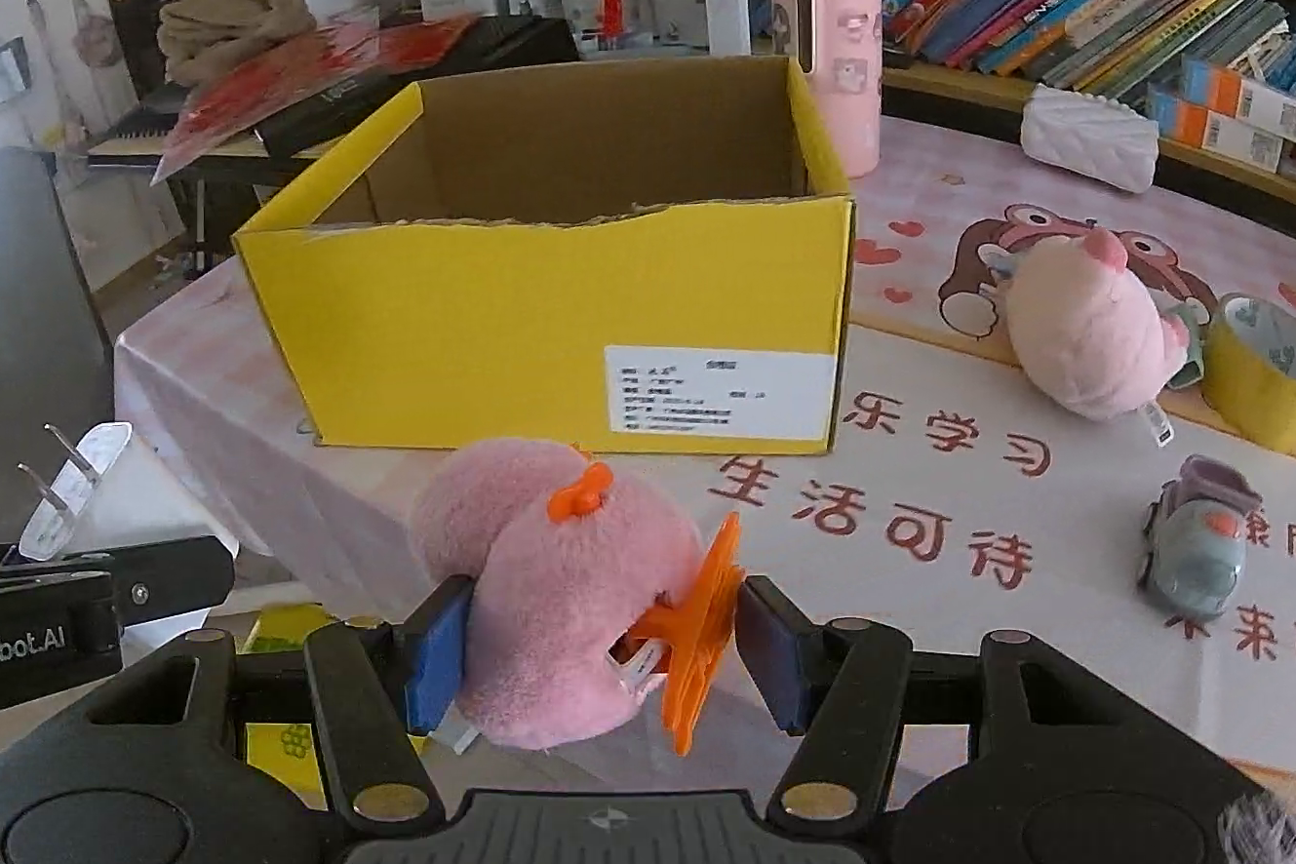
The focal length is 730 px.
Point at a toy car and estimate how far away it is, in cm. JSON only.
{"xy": [1196, 529], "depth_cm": 19.6}
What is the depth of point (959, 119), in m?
0.603
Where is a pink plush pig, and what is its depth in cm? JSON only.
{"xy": [1093, 339], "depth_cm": 25.3}
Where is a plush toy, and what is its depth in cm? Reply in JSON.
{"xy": [600, 599], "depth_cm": 12.0}
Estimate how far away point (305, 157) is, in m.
0.687
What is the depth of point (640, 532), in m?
0.128
